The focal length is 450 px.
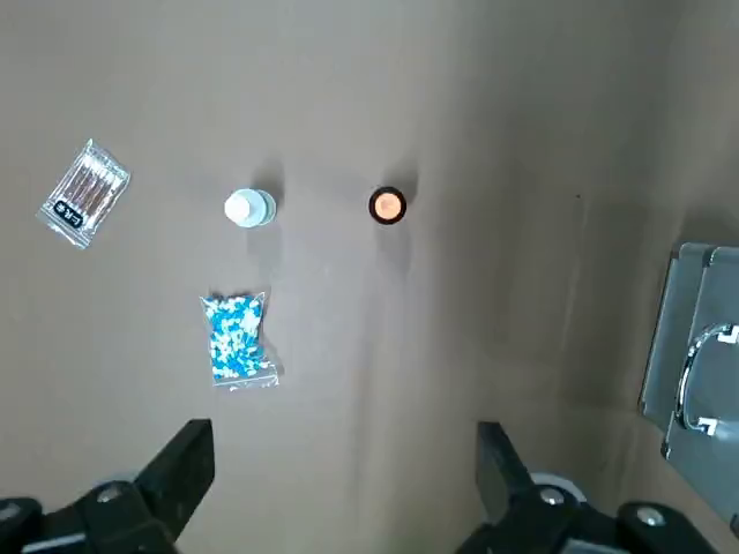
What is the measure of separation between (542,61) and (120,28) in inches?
21.15

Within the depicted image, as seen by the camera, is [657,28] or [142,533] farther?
[657,28]

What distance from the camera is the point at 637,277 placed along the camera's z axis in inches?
23.82

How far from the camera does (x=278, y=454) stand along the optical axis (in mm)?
659

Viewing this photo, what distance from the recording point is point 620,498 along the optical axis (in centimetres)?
65.9

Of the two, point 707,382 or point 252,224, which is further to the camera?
point 252,224

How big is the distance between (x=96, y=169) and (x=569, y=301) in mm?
665

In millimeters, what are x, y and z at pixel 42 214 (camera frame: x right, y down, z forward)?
(-450, -95, 607)

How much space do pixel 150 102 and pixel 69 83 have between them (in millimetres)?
107

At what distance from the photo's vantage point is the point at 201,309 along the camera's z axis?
0.625 metres

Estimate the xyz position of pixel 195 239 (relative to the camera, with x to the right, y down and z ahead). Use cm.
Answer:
(-23.9, -6.0, 60.9)

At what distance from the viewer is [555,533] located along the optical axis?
0.083 meters

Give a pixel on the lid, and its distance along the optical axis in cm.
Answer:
(695, 367), 44.3 cm

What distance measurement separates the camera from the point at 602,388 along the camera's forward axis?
632 millimetres

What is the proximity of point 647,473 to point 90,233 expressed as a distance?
0.865 meters

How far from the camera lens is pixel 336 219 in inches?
23.65

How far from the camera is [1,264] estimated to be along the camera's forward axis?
62.0 centimetres

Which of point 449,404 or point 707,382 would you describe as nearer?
point 707,382
